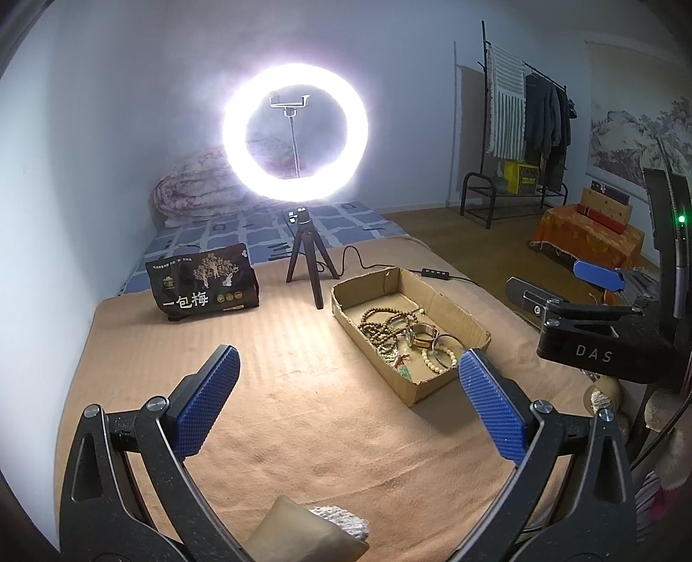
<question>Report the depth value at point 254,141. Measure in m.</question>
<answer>Its depth is about 1.096 metres.</answer>
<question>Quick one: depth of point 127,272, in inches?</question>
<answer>The depth is 27.6 inches.</answer>
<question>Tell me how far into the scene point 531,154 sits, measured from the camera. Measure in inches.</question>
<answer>Around 72.7 inches.</answer>
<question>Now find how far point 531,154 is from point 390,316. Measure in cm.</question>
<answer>The distance is about 241.4 centimetres.</answer>
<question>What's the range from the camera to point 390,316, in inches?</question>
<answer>Around 19.7 inches.</answer>
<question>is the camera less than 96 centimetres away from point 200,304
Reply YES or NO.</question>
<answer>YES.</answer>
